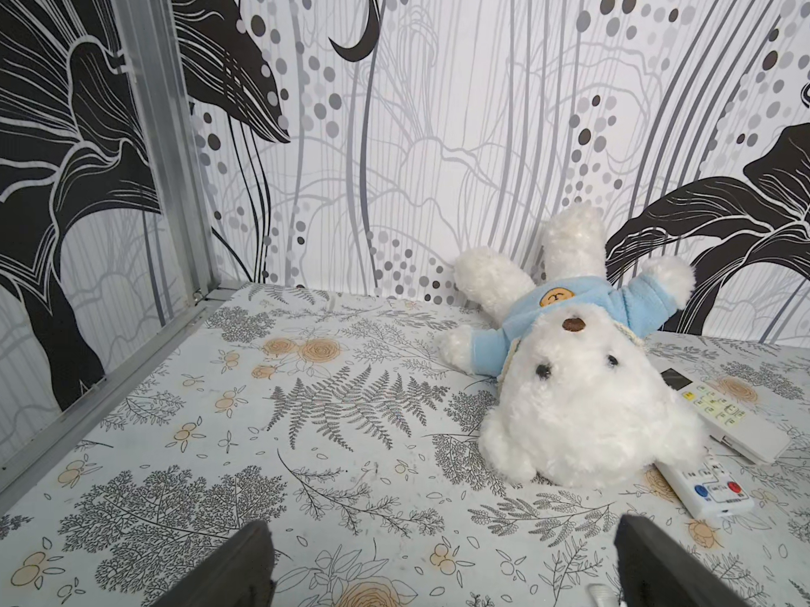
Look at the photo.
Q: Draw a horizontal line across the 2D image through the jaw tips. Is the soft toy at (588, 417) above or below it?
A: Above.
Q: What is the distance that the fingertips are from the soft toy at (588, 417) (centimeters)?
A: ~17.0cm.
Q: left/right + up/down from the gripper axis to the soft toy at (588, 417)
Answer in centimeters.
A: Right: 9.5cm, down: 6.8cm.
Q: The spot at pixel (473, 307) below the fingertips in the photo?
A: No.
